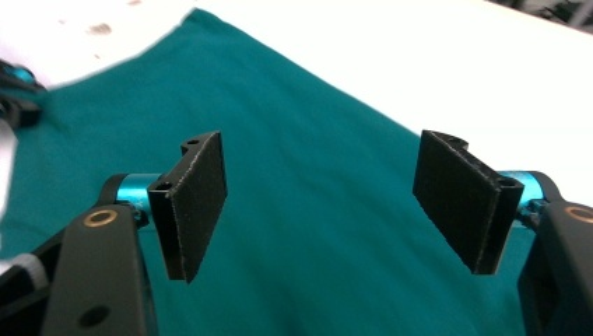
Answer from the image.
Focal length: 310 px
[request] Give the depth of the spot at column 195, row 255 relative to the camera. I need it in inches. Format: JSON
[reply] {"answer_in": 3.3}
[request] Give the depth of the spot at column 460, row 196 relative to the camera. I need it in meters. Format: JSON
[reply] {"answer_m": 0.087}
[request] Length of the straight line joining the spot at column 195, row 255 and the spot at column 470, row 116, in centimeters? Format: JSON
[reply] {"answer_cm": 23.7}
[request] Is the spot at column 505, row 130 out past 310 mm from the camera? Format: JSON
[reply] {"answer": false}
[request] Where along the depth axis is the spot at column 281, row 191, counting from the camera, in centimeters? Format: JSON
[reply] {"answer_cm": 19.4}
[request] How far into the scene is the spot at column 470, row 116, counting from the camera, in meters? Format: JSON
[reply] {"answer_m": 0.240}
